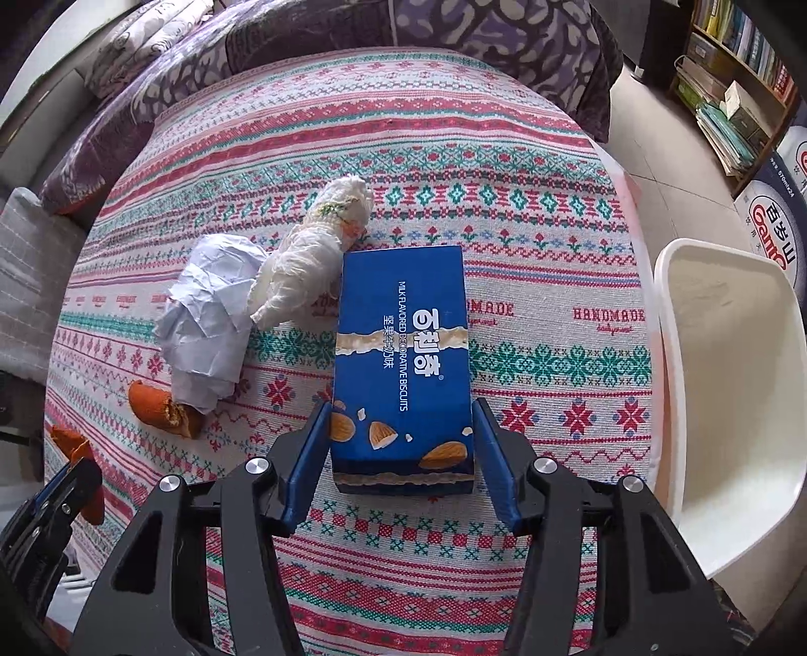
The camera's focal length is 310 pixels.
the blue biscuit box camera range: 0.11 m
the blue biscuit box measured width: 0.05 m
